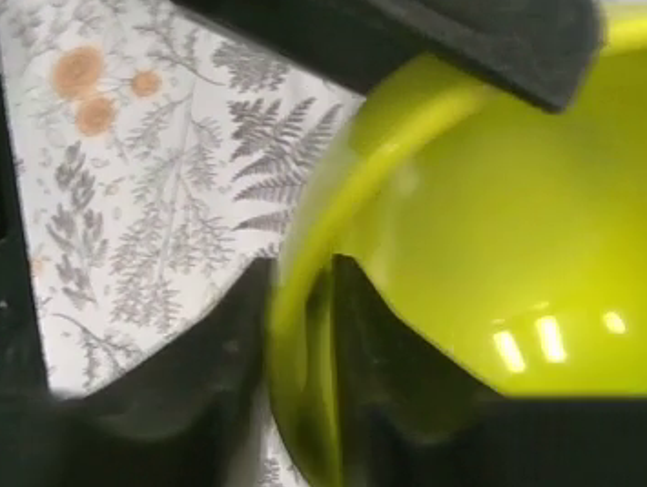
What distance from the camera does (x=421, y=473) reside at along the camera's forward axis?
46 mm

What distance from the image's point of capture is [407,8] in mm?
81

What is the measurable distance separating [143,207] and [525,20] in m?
0.368

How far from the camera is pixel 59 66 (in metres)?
0.477

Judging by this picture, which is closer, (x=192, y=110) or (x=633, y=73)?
(x=633, y=73)

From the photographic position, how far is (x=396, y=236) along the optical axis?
16.2 cm

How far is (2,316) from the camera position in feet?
1.410

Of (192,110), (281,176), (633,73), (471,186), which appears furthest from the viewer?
(192,110)

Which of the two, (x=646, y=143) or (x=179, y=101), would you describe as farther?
(x=179, y=101)

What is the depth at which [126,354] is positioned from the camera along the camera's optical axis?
1.314 ft

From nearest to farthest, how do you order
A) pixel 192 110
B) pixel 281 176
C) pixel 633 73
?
1. pixel 633 73
2. pixel 281 176
3. pixel 192 110

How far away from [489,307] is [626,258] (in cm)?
3.4

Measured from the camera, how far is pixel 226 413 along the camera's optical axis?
0.073m

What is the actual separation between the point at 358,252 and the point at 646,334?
0.072 metres

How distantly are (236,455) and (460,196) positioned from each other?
0.101 m

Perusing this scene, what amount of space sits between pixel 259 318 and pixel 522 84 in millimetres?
51

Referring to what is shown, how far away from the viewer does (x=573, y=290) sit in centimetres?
17.5

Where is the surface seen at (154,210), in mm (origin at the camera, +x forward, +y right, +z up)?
(424, -101, 20)

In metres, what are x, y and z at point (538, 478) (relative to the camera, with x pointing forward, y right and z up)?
(0.033, 0.010, -0.010)

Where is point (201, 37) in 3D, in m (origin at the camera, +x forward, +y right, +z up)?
(0.454, -0.079, 0.134)

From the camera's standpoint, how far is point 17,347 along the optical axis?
1.379ft

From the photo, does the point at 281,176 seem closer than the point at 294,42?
No

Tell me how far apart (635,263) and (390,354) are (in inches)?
3.92
